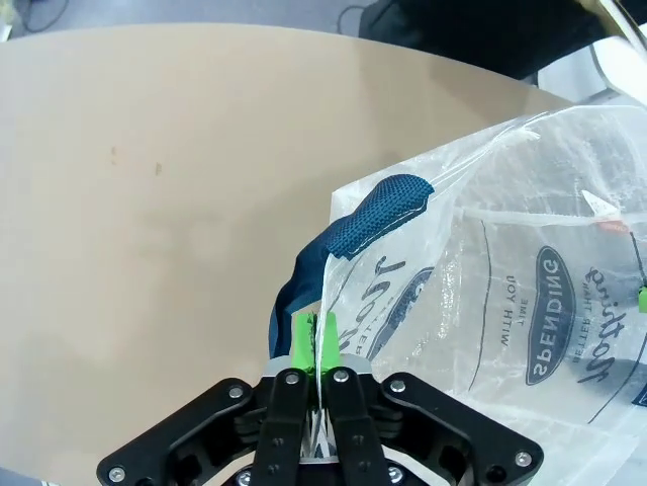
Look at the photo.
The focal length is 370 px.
Input: Is pixel (x=348, y=292) more distant from the camera than 400 mm?
Options: No | Yes
Output: No
Input: Is pixel (x=194, y=203) more distant from the camera than 210 mm?
Options: No | Yes
Output: Yes
Input: Is pixel (x=351, y=401) more distant from the camera than 41 mm?
Options: No | Yes
Output: Yes
Input: Is pixel (x=273, y=20) more distant from the camera than 3000 mm?
Options: No | Yes
Output: No
Input: Is pixel (x=255, y=53) more distant from the camera than 540 mm?
Options: No | Yes
Output: No
Input: Is pixel (x=31, y=326) more distant from the camera than 700 mm?
Options: No | Yes
Output: No
Input: From this vantage point, how far off is pixel (x=18, y=344)?
Options: 186 mm | 108 mm | 318 mm
Output: 318 mm
Input: I need the actual distance from pixel (x=31, y=326) to pixel (x=351, y=401), not the on-screen one.
Options: 418 mm | 232 mm
Output: 418 mm
